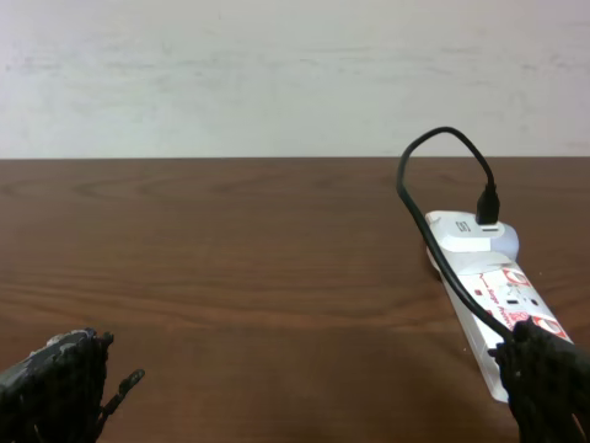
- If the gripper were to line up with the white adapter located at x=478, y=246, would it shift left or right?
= right
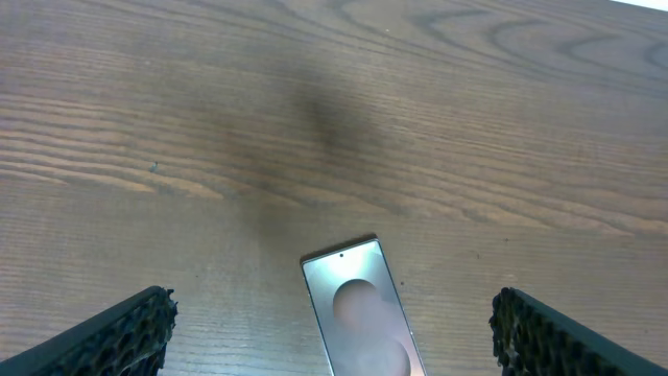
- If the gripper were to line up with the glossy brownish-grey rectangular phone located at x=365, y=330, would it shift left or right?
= right
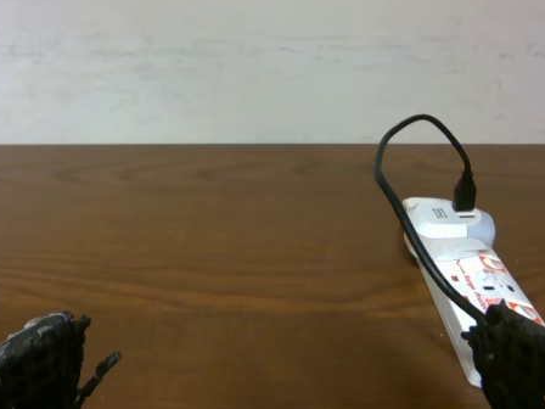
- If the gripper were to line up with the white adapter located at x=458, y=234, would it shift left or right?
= right
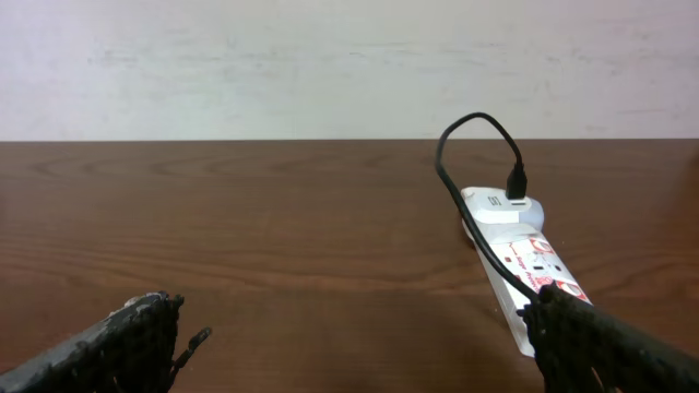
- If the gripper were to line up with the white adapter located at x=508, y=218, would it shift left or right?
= right
